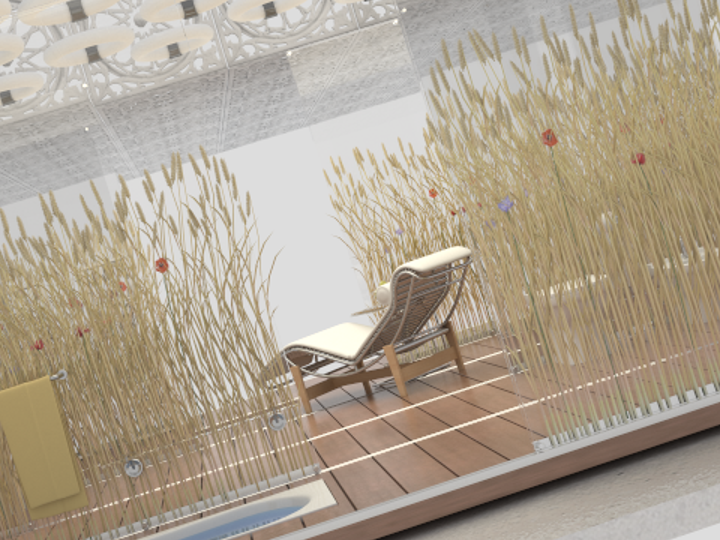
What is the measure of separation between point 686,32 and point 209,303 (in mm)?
2582

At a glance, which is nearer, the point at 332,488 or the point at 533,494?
the point at 533,494

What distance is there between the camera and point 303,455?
6.56 metres

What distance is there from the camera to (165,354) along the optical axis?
6492 millimetres

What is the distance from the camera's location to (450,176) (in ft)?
17.8

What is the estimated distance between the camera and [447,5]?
5405 mm

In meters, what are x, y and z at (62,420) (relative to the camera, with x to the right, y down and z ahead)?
(-1.43, 0.73, 6.38)

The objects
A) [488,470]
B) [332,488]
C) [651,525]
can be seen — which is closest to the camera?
[651,525]

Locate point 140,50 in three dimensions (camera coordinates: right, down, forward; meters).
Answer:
(-1.08, -1.08, 6.49)

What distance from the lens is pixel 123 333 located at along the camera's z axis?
255 inches

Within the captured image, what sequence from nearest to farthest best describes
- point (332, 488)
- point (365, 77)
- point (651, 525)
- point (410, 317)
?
point (651, 525) → point (332, 488) → point (410, 317) → point (365, 77)

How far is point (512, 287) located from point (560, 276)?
20 cm

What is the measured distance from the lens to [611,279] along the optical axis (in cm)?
547

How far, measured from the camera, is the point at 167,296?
650 cm

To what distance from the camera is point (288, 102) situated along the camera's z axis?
15457mm

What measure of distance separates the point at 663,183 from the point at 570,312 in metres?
0.66

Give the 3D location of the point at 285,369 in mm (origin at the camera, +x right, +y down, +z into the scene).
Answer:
(-367, 491, 6561)

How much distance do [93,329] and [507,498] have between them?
7.23ft

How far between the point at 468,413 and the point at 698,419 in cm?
172

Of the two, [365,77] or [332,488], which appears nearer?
[332,488]

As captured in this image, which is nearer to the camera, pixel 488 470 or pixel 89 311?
pixel 488 470

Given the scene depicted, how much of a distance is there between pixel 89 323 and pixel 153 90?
46.6 inches

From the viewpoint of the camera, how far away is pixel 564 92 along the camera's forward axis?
5.45m
